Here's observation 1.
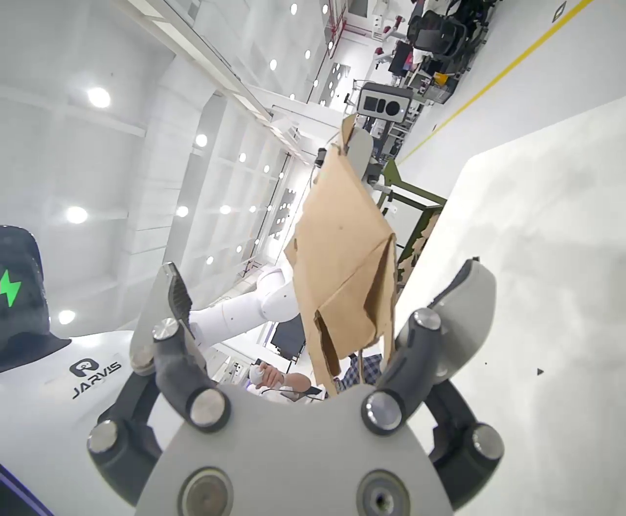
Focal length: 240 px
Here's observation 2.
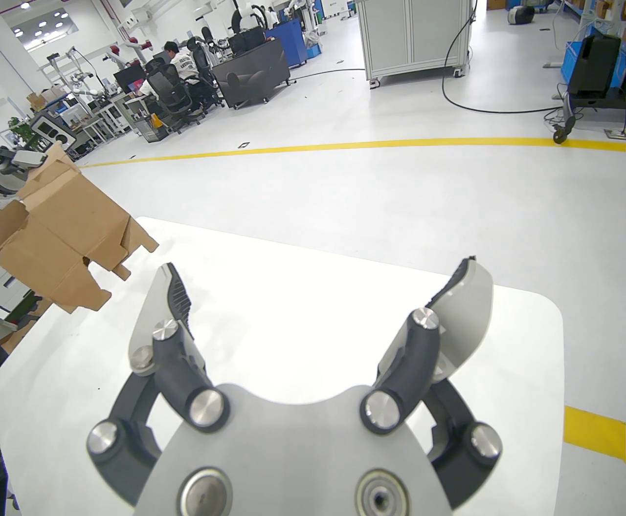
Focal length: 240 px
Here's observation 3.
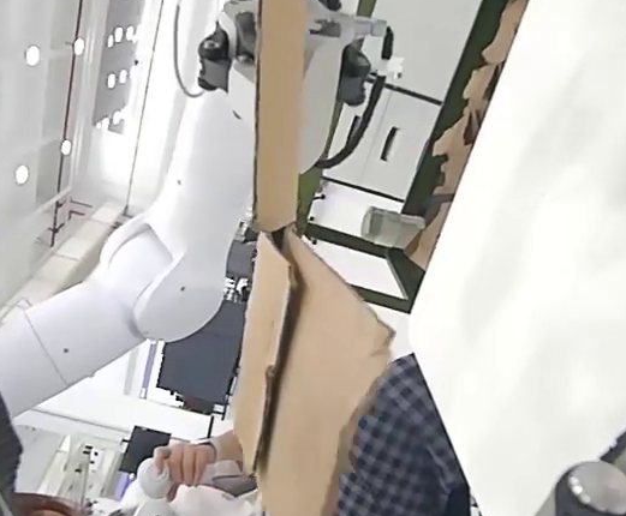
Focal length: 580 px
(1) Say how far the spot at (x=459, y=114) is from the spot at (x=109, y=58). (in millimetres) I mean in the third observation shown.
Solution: ~7014 mm
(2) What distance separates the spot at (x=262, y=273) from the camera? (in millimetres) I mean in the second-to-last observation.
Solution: ~429 mm
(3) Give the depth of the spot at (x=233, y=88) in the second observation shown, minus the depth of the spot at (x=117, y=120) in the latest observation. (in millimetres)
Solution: -4484 mm
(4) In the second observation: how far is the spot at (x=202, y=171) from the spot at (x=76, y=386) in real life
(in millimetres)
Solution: ~2248 mm
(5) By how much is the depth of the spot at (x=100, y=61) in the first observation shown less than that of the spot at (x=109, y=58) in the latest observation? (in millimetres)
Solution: 4367 mm
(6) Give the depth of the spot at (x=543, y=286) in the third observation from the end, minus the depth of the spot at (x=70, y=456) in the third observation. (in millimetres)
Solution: -4989 mm
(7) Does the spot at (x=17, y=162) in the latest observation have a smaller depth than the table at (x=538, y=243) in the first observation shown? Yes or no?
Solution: No
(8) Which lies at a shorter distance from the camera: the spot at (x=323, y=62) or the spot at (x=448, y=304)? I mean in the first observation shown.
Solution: The spot at (x=448, y=304)
